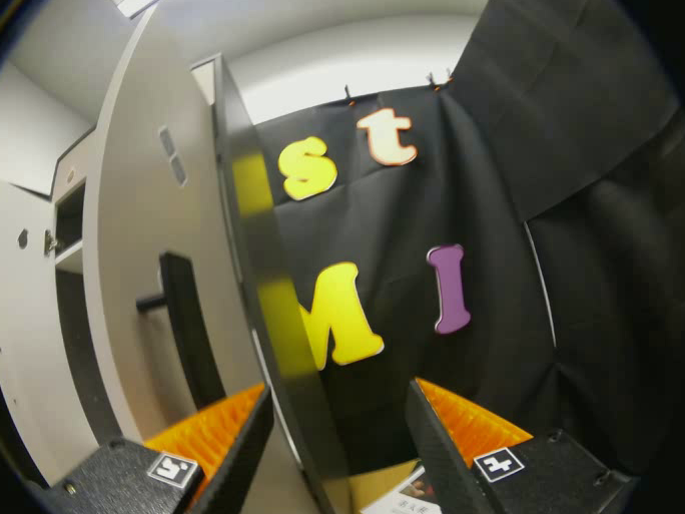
For this photo, is point (213, 71) or point (346, 326) closer to the camera?
Point (213, 71).
camera to point (147, 460) distance pls
I need it in m.
0.055m.
Work out which of point (135, 347) and point (453, 85) is closer to the camera.
Point (135, 347).
Can you tell how far point (371, 370) is from the camera? I need it in m.
0.748m.
Can you estimate how far point (371, 370) is from point (135, 347)? I need it in m.
0.713m.
Tell me the distance between the camera and point (84, 370). I need it in m.
0.402m.
Quick check: how far is point (147, 460) from point (213, 71)? I need it in m.
0.651m.
